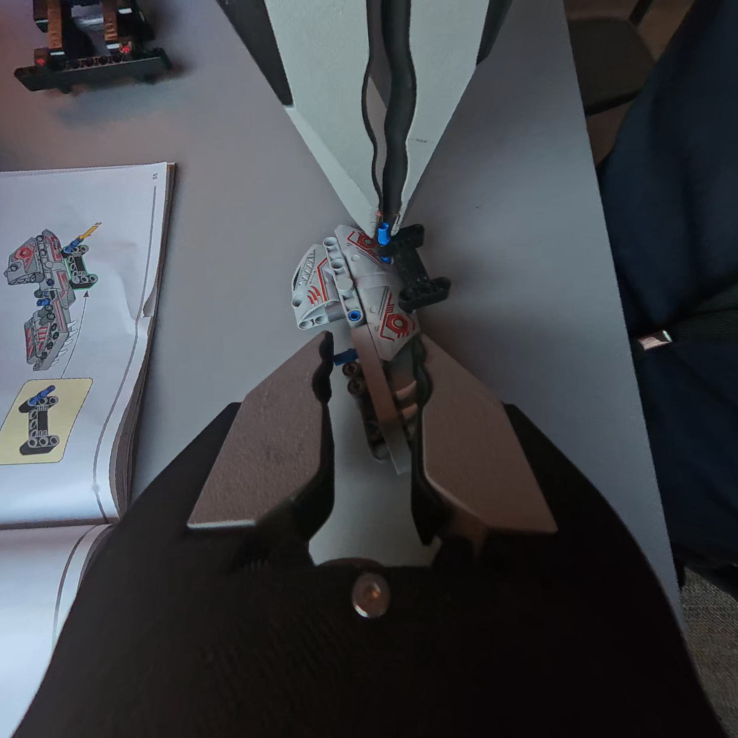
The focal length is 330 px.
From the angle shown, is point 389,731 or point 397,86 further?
point 397,86

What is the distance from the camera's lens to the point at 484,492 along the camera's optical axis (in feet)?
0.227

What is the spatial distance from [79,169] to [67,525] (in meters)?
0.194

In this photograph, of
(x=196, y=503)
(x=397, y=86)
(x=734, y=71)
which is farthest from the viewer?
(x=734, y=71)

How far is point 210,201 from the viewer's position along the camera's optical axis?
186mm

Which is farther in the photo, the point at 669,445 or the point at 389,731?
the point at 669,445

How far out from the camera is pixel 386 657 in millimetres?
44

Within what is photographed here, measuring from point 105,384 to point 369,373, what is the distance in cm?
12.7

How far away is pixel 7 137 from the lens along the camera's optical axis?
20.1cm

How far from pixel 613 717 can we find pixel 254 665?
0.045m

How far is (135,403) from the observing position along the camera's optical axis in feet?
0.507

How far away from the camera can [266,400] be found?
0.095m

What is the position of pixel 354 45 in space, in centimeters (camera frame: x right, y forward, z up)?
(-0.4, 8.6, 8.6)

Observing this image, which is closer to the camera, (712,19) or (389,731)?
(389,731)

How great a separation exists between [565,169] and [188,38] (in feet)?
0.841

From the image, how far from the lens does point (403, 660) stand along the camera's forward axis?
0.143 ft

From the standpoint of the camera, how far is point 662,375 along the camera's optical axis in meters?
0.171

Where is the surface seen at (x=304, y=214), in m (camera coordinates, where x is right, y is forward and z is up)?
(-0.036, 0.182, 0.087)

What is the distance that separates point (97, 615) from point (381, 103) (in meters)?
0.251

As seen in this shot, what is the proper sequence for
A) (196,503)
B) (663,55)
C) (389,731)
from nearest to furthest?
(389,731) → (196,503) → (663,55)

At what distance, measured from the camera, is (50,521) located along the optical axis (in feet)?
0.469

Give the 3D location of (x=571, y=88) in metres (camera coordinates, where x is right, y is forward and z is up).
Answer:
(0.125, 0.197, 0.173)

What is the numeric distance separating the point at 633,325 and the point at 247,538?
8.65 inches
